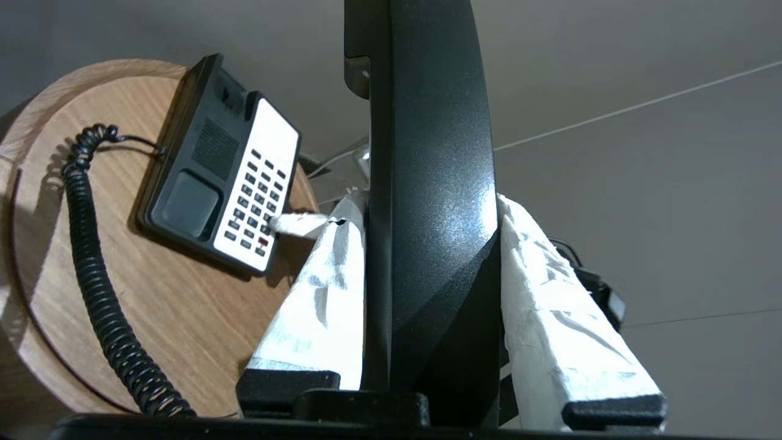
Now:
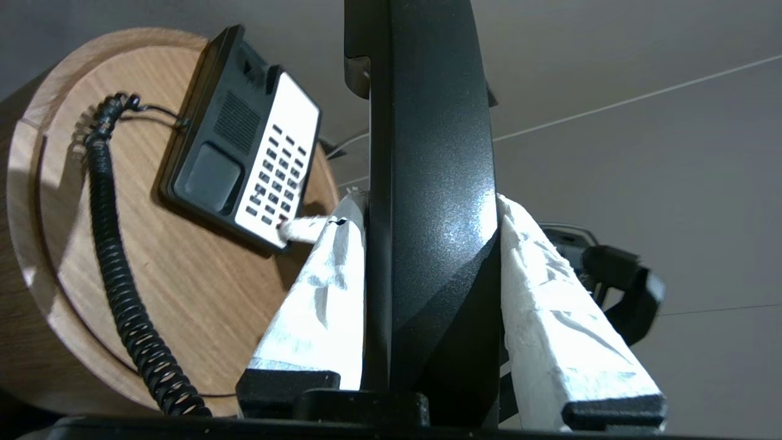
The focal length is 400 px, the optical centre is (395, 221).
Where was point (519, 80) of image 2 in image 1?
[497, 99]
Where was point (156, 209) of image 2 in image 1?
[133, 237]
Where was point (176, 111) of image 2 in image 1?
[154, 140]
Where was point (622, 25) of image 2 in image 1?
[592, 47]
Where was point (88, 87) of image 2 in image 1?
[65, 120]
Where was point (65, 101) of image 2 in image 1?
[41, 135]
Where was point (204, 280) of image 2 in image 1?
[182, 306]
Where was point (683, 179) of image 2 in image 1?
[659, 192]
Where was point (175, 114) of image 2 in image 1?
[152, 143]
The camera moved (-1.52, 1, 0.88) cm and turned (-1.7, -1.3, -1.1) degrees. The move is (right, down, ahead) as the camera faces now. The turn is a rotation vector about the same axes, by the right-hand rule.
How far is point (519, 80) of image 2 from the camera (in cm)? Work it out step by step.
In image 1: (497, 99)
Lens distortion: small
Corrected for the turn = (497, 99) rotated by (1.7, 1.3, 1.1) degrees = (510, 87)
Parallax in x = 510 - 519 = -9 px, too small to triangulate
Depth ≈ 80.2 cm
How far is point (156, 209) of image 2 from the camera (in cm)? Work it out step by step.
In image 1: (133, 237)
Lens distortion: small
Corrected for the turn = (133, 237) rotated by (1.7, 1.3, 1.1) degrees = (146, 220)
Parallax in y = 220 - 209 = 11 px
Pixels from centre = 220 - 221 = -1 px
Depth = (focal length * move down - pixels from centre * move ahead) / parallax = (400 * 1 - (-1) * 0.88) / 11 = (400 - (-0.88)) / 11 = 400.88 / 11 = 36.4 cm
